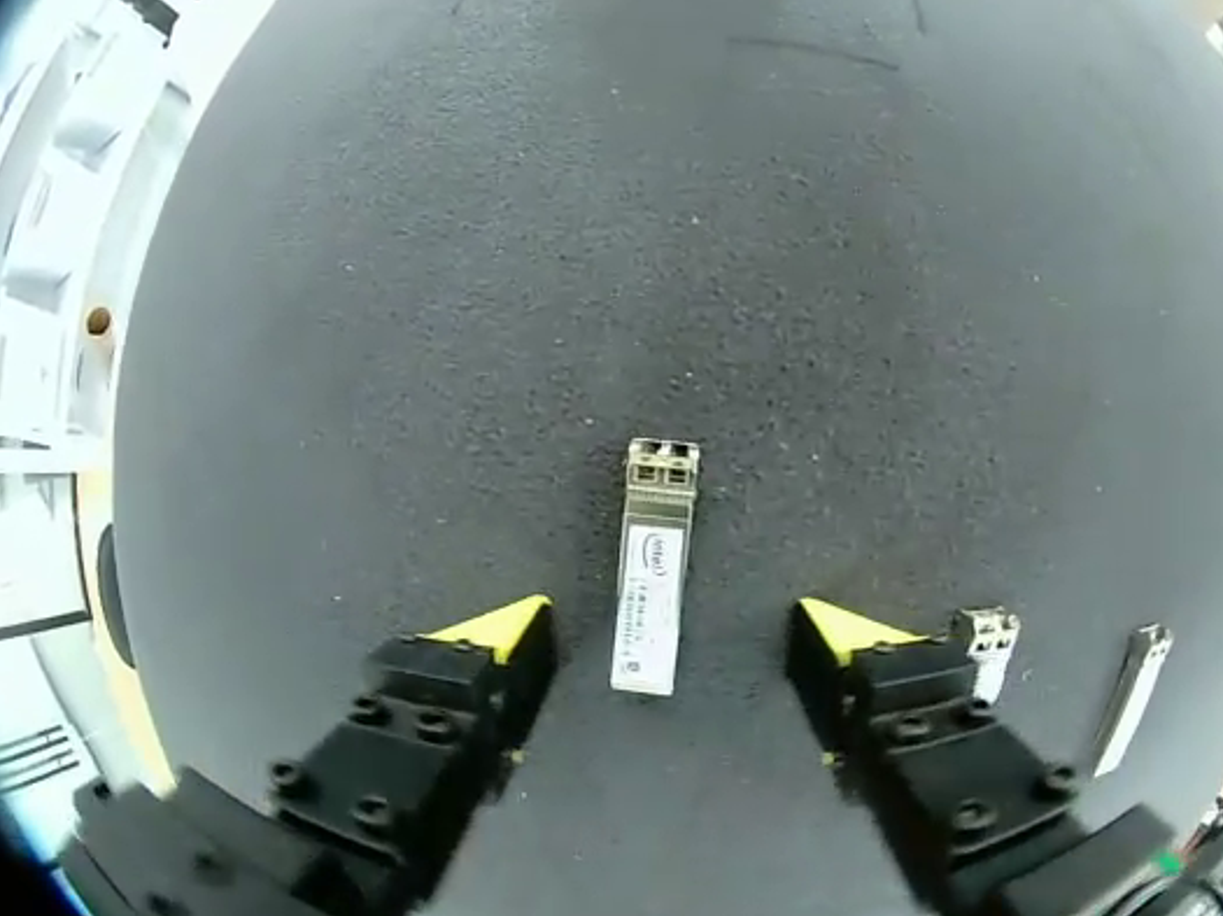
breadth of the optical module	1.4 cm
direct distance the optical module at (653, 595)–the table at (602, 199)	9.4 cm
